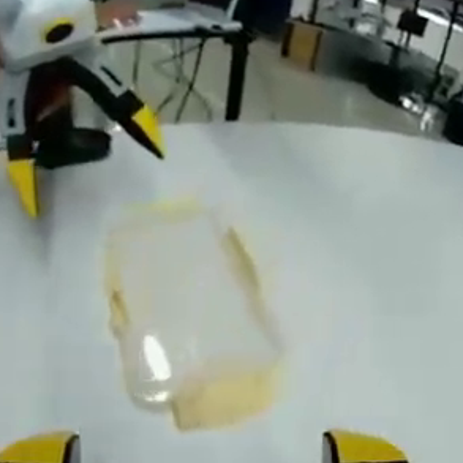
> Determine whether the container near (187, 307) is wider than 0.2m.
no
